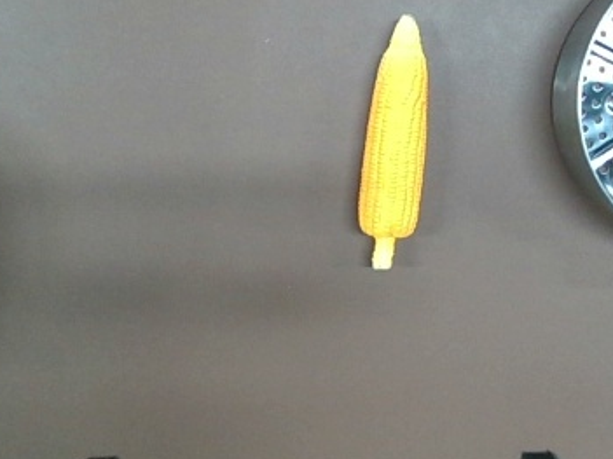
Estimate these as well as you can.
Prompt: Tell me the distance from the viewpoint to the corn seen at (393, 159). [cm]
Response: Estimated at 54.0 cm.

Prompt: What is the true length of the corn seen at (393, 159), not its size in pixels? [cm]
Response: 20.8 cm, roughly.

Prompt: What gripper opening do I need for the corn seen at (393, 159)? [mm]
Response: My estimate is 49 mm.

